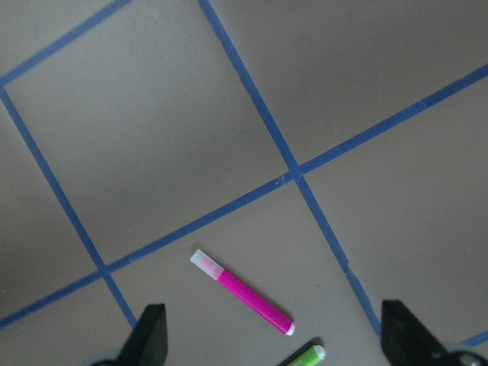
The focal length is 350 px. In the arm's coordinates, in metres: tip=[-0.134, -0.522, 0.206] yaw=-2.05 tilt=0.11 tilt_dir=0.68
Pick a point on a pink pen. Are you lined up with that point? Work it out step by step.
Pink pen: pixel (200, 259)
Going straight down, the gripper lands at: (278, 224)
Offset right in the image ≈ -0.084 m
Offset up in the image ≈ -0.038 m
Image right, in the arm's axes = (cos(yaw), sin(yaw)) = (cos(-2.05), sin(-2.05)) = (-0.461, -0.887)
Image up, in the arm's axes = (-sin(yaw), cos(yaw)) = (0.887, -0.461)
Move = offset right * image right + offset up * image up = -0.084 * (-0.461, -0.887) + (-0.038) * (0.887, -0.461) = (0.005, 0.092) m
Target = tip + move = (-0.134, -0.522) + (0.005, 0.092) = (-0.129, -0.430) m
Length of the move = sqrt(0.005^2 + 0.092^2) = 0.092 m
Lined up (within 0.02 m)? 0.092 >= 0.02, so no
